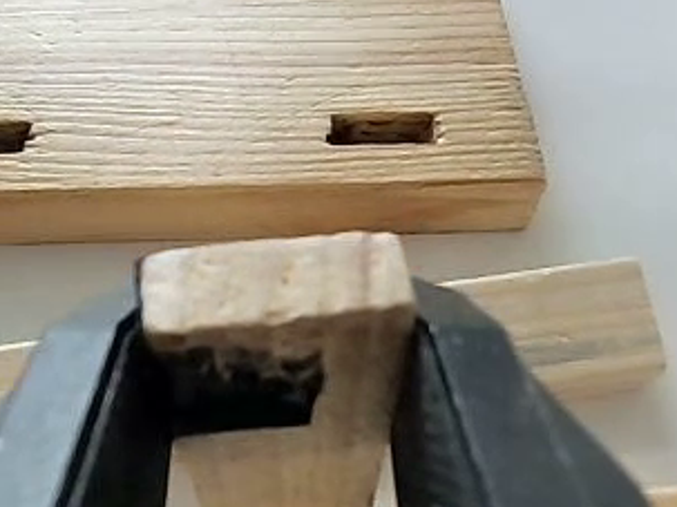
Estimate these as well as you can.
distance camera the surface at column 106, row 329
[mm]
74mm
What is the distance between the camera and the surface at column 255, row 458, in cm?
8.9cm
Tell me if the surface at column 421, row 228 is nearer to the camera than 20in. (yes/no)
yes
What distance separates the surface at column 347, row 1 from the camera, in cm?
25.2cm
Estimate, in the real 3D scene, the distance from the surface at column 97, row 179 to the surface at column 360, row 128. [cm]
8.6cm
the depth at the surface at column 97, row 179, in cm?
20.1cm
